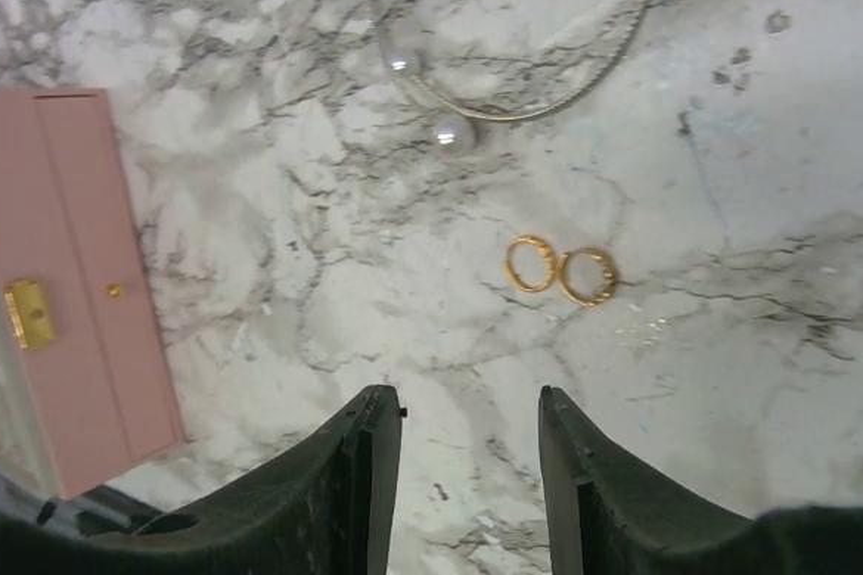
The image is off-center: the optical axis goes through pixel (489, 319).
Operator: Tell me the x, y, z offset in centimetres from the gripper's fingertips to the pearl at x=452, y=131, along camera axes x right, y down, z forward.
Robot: (-0.8, -8.5, 7.5)
